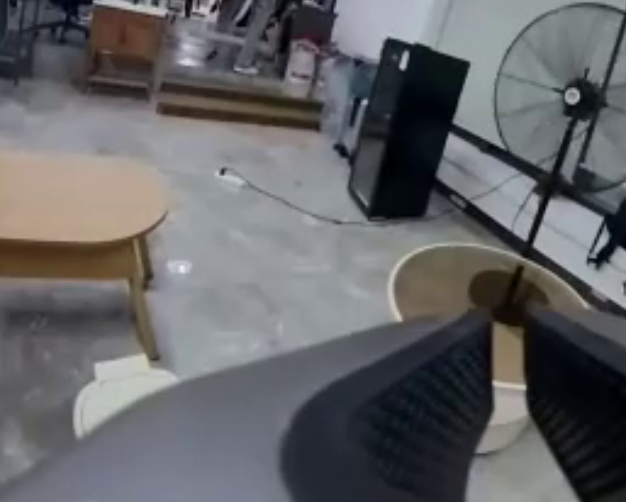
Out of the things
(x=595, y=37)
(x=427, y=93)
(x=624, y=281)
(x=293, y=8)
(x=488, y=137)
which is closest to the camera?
(x=595, y=37)

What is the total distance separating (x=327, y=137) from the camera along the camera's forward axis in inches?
134.71

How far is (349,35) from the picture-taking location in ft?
13.300

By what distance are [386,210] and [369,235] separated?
0.245m

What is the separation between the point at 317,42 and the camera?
385.3 centimetres

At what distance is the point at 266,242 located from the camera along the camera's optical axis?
192.2 centimetres

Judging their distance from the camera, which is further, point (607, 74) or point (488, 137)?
point (488, 137)

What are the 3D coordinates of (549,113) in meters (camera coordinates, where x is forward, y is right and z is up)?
(1.187, 0.919, 0.531)

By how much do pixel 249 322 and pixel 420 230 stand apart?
3.932ft

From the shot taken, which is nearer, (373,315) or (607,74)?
(607,74)

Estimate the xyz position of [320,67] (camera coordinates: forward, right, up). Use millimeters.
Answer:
(3763, -39, 1920)

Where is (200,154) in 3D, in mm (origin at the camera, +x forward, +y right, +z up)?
(2625, -779, 607)

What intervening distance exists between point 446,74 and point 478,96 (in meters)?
0.858

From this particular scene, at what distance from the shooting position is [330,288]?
169.3 centimetres

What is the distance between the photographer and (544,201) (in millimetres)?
1387

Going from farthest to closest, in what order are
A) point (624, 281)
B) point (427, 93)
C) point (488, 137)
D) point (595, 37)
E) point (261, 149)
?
point (261, 149)
point (488, 137)
point (427, 93)
point (624, 281)
point (595, 37)

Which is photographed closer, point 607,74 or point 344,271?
point 607,74

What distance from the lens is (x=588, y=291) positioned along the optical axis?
1.641m

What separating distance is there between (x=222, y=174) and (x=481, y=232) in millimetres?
1695

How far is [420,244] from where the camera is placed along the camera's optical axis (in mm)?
2080

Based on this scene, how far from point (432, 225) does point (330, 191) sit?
2.336ft

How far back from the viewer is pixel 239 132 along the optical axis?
3.135 metres

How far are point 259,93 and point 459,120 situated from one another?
1.917 m
